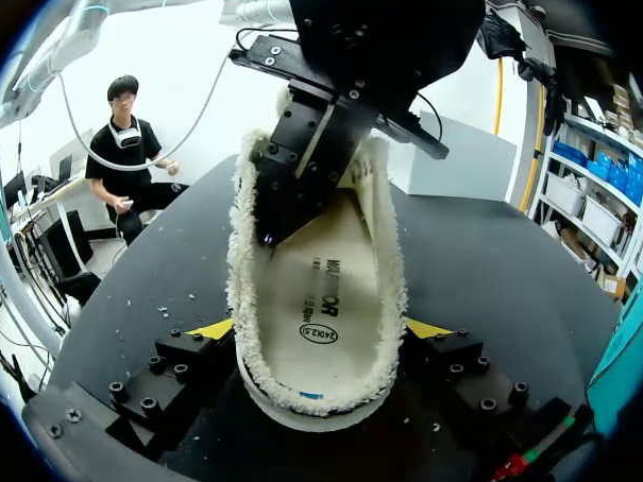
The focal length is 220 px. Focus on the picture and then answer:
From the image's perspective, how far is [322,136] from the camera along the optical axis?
104mm

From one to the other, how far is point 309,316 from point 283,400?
1.60 inches

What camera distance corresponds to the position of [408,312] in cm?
13.9

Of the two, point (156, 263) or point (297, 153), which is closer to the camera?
point (297, 153)

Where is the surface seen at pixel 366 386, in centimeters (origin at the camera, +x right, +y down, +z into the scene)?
(1.6, 5.2, 6.7)

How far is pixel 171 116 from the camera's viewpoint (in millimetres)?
1069

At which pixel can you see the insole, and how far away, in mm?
[325, 298], 102 mm

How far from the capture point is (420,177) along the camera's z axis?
1.086 ft

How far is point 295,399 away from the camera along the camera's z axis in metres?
0.06

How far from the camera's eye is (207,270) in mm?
165

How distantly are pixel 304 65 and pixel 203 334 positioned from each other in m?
0.14

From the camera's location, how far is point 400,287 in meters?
0.09

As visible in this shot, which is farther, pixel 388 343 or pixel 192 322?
pixel 192 322

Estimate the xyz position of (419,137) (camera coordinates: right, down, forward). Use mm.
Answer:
(55, -58, 108)

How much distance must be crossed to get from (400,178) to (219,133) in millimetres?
1274

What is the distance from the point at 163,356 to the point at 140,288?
113mm

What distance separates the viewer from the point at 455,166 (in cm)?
32.4
